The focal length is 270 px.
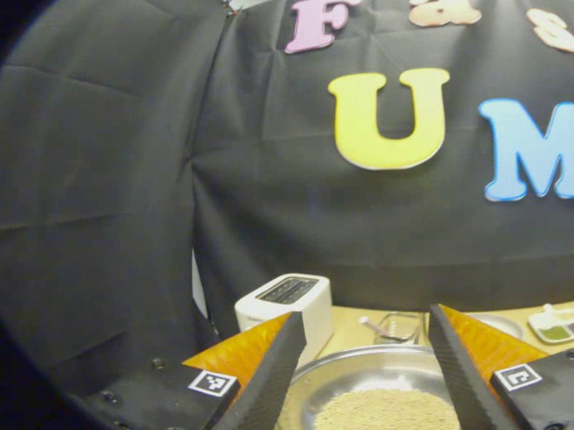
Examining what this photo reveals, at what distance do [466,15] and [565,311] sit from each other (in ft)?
3.69

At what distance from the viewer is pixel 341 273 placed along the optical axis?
75.0cm

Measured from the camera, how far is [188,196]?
900mm

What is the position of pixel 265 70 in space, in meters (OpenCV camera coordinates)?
(-0.114, -0.590, 0.848)

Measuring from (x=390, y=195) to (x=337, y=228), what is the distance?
0.601ft

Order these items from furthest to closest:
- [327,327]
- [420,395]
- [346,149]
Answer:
[346,149]
[327,327]
[420,395]

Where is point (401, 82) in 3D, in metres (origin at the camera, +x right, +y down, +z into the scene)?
(0.312, -0.442, 0.630)

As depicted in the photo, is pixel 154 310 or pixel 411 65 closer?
pixel 411 65

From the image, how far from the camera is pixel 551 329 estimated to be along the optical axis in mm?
321

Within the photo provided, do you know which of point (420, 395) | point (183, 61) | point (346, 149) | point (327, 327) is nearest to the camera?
point (420, 395)

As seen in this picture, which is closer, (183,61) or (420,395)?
(420,395)

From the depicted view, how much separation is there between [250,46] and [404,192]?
0.92 metres

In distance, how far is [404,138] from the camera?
0.65 meters

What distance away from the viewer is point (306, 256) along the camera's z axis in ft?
2.61

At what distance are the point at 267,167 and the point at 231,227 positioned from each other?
0.27 m

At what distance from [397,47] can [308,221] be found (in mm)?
688

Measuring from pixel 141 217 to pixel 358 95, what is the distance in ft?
2.53

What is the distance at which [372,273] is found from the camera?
0.71 m

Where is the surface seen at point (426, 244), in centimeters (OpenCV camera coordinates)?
(36.5, 9.5, 63.1)

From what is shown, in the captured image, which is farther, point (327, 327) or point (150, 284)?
point (150, 284)

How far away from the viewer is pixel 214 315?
101.4cm

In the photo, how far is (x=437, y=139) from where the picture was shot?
59.4 centimetres

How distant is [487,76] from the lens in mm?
504
